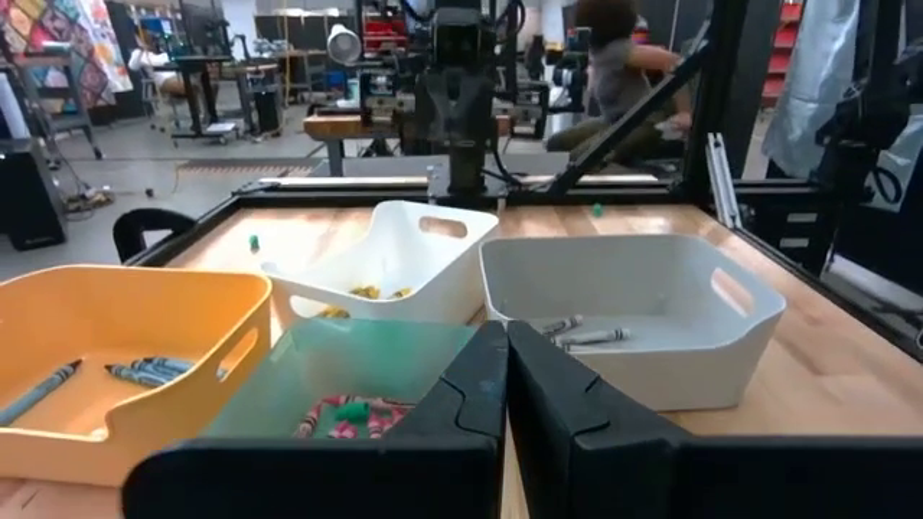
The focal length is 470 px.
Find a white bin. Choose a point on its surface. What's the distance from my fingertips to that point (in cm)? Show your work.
Where the fingertips would meet: at (507, 344), depth ≈ 11.0 cm
White bin: at (655, 286), depth ≈ 42.6 cm
Forward = object depth - fingertip depth = 42.6 - 11.0 = 31.6 cm
Right of the fingertips ≈ 16.5 cm
Down from the fingertips ≈ 0.2 cm
Straight-line distance = √(forward² + right² + down²) = √(31.6² + 16.5² + 0.2²) = 35.6 cm
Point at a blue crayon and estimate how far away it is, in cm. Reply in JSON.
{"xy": [59, 374], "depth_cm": 35.9}
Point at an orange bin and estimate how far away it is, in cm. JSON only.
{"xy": [104, 316], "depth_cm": 37.6}
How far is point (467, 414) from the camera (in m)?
0.063
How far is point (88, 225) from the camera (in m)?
3.100
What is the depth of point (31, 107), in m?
3.422
